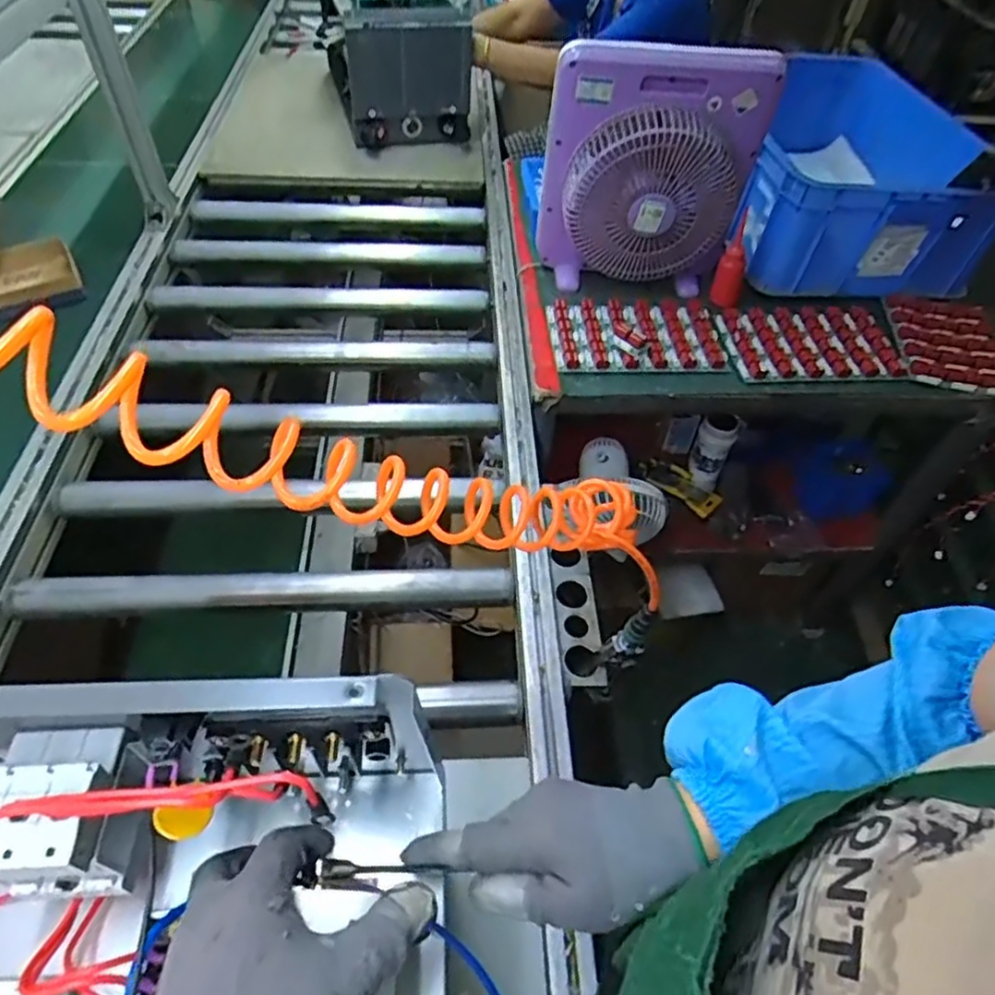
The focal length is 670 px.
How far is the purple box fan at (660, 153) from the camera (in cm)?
104.9
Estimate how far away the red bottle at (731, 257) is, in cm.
112.8
